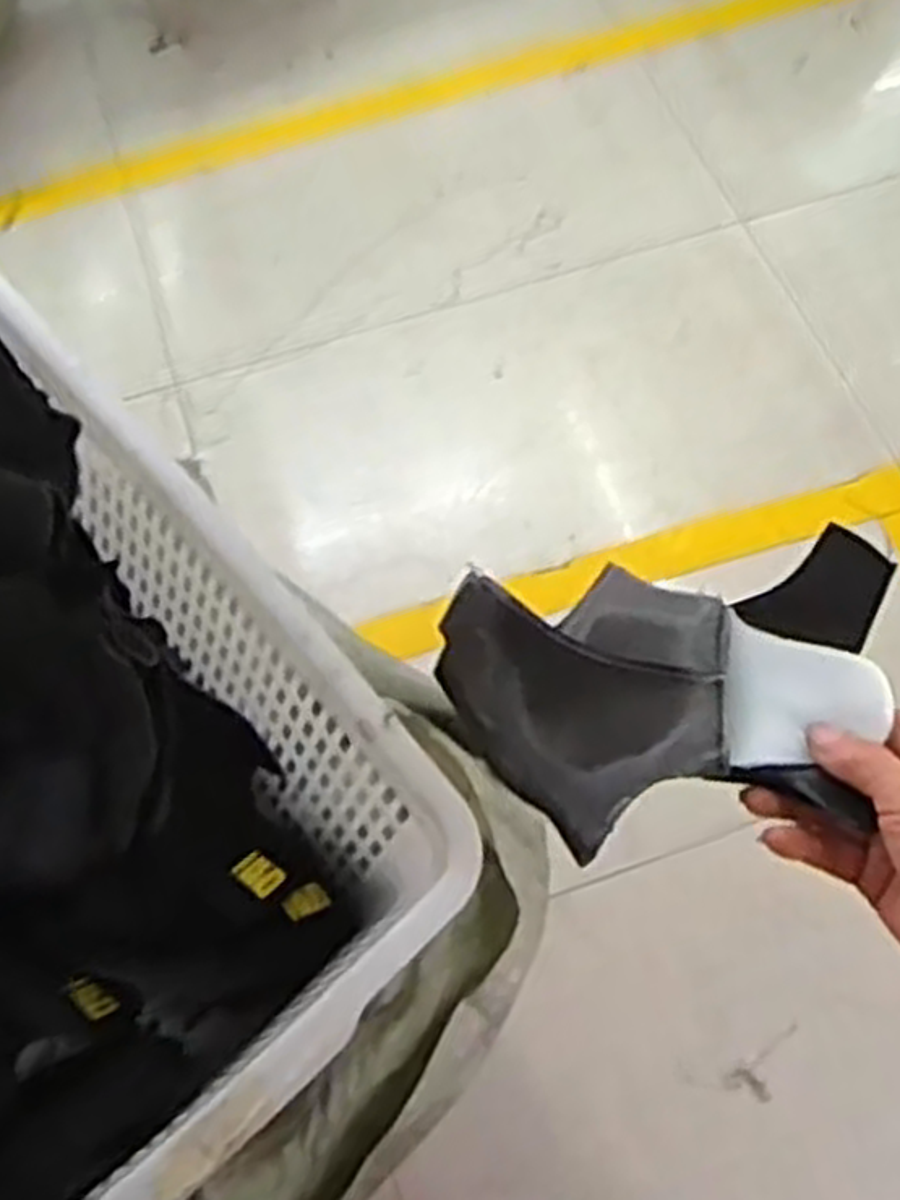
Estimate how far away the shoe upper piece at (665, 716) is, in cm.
58.7
